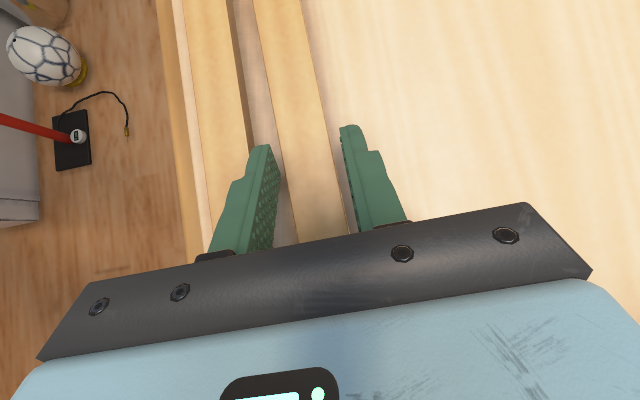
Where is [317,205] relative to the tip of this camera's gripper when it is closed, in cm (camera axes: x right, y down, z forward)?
(0.5, 2.8, 0.3)

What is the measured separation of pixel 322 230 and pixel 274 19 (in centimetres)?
12.6

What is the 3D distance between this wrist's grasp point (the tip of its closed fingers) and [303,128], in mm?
17

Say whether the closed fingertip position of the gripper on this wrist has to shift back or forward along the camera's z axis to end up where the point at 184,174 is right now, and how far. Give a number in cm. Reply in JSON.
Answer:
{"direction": "forward", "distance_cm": 4.3}

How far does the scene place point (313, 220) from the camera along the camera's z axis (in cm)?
15.3

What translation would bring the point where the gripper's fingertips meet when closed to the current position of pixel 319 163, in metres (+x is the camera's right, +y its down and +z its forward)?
(0.006, 0.005, 0.005)

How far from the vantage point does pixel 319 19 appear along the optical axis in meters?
0.178

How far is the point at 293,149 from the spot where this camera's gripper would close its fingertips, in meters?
0.012

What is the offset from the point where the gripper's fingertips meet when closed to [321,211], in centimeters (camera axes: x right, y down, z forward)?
(0.7, 3.2, 0.3)

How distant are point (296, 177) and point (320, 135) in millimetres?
27

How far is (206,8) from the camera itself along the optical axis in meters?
0.173

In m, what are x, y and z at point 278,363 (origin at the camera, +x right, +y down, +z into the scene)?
(-0.007, 0.027, 0.048)

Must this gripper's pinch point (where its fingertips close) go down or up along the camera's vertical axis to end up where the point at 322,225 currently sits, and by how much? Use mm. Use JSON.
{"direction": "down", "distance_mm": 39}

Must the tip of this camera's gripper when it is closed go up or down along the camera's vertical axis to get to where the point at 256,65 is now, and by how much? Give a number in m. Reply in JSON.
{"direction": "up", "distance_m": 0.060}

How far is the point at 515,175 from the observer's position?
15.6cm

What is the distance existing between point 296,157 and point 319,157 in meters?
0.013

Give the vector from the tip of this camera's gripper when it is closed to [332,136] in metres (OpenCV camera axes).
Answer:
(0.014, -0.013, 0.020)

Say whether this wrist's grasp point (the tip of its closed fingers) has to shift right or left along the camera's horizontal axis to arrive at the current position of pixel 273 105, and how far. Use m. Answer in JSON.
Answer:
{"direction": "left", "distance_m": 0.020}

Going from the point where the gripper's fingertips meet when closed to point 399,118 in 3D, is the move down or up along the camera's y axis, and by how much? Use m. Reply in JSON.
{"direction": "up", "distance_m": 0.022}

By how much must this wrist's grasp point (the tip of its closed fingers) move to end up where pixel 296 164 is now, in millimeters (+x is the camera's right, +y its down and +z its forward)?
(-7, 6, 7)
